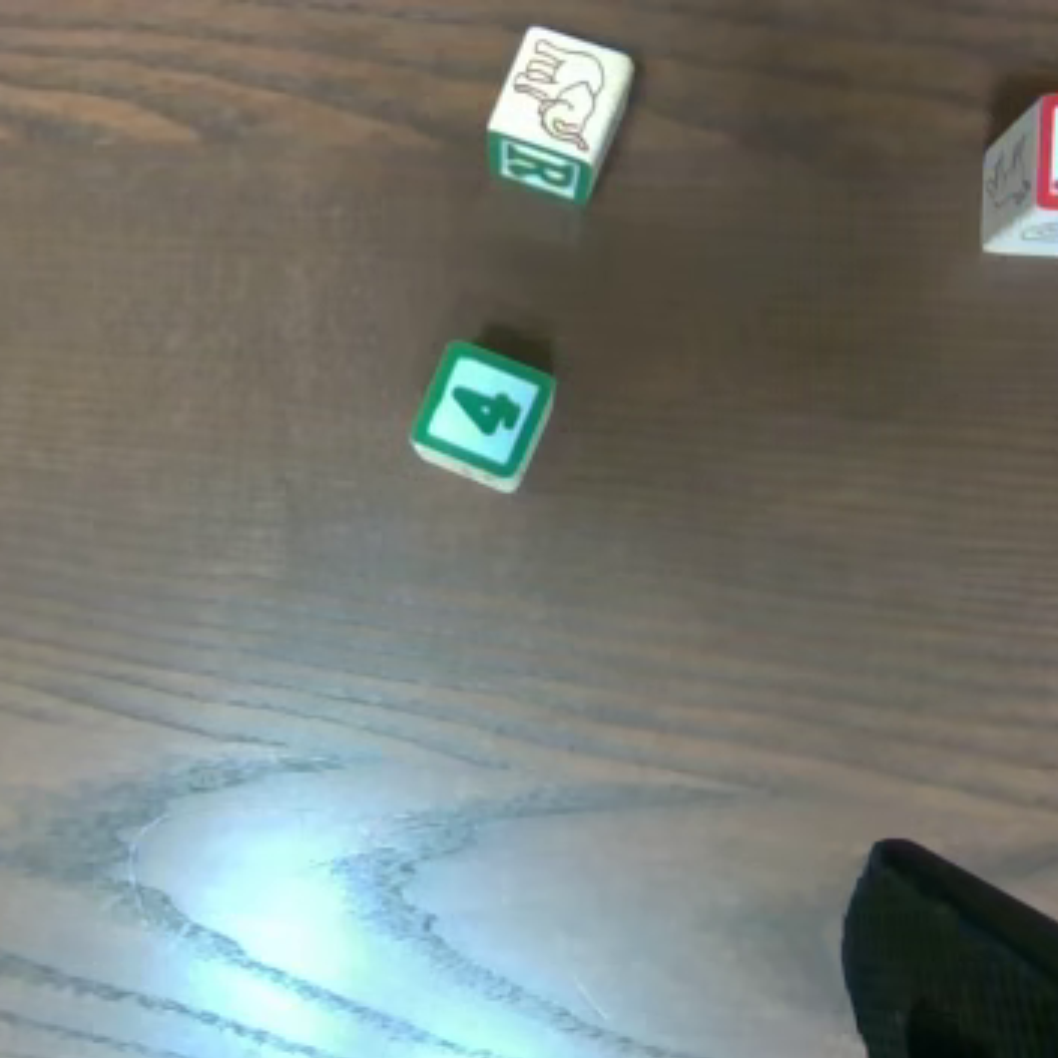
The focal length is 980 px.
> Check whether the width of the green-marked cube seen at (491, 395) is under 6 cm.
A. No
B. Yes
B
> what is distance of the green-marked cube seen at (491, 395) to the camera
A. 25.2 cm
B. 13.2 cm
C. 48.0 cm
A
